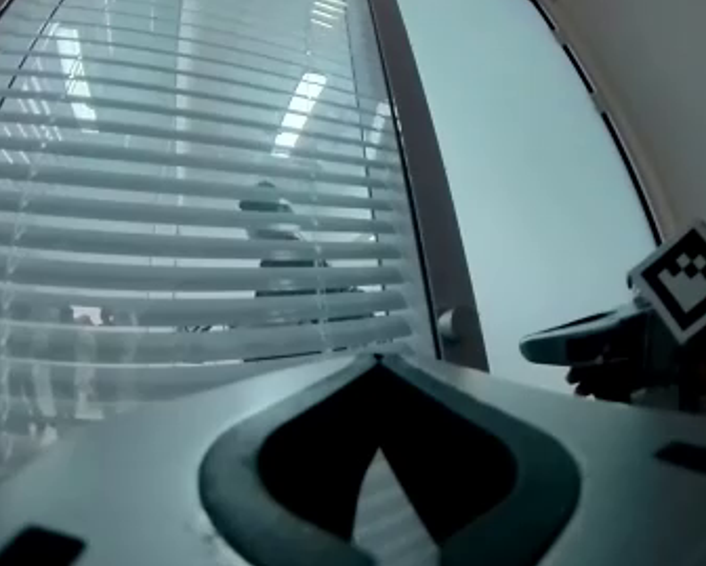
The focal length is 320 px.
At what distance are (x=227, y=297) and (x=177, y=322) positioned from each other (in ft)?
0.118

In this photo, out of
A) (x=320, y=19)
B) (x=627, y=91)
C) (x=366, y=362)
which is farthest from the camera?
(x=627, y=91)

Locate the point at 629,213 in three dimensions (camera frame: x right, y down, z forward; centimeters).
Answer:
(73.7, -14.4, 65.7)

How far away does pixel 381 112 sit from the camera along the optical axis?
296mm

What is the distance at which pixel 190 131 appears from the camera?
0.684ft

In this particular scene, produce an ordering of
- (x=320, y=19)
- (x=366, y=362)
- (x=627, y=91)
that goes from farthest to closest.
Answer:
(x=627, y=91) > (x=320, y=19) > (x=366, y=362)

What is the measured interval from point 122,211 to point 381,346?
20.6 cm

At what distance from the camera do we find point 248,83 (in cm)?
23.6

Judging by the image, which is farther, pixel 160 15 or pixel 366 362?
pixel 160 15

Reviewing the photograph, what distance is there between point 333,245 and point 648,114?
4.635 feet

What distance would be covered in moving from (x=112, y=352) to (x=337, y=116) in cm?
25.9

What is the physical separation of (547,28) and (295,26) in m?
1.182

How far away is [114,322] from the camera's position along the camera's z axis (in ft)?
0.565

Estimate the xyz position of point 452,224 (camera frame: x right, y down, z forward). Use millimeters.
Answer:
(95, -54, 289)

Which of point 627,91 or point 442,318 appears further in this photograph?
point 627,91

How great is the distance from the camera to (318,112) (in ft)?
0.864

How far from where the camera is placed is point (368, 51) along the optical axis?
12.13 inches

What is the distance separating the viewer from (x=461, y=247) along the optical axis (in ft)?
0.940

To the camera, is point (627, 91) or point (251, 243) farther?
point (627, 91)

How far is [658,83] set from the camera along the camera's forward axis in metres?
0.737

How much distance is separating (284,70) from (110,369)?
27.8cm

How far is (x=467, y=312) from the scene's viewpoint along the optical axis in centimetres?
26.3

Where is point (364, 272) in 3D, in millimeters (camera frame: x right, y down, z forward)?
(9, -8, 257)
